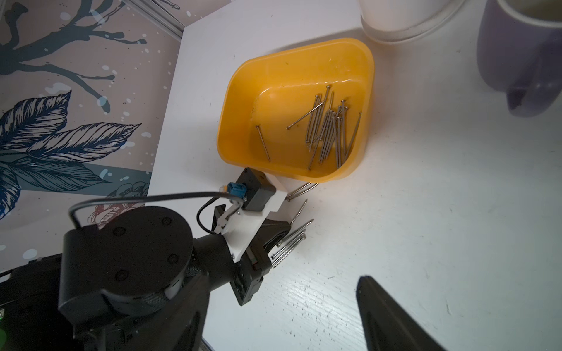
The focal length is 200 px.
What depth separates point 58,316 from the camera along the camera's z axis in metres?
0.130

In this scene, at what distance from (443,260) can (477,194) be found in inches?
2.79

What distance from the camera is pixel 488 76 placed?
0.185m

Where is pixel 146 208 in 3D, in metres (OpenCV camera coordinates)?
(-0.092, 0.022, 0.135)

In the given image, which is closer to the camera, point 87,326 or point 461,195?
point 87,326

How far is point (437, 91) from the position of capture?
22.8cm

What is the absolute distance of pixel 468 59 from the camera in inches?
8.51

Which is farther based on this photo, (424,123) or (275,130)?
(275,130)

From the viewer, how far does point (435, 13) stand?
0.719 feet

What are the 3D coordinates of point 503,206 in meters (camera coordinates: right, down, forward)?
(0.210, 0.029, 0.186)

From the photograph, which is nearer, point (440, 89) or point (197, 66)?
point (440, 89)

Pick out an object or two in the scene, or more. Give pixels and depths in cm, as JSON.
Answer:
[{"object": "single nail", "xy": [263, 143], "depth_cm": 36.2}]

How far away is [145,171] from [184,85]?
0.973 feet

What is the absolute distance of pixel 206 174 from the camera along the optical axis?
0.452m

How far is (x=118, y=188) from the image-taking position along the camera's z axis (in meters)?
0.604

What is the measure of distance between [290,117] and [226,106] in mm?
113

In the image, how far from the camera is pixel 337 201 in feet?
0.900
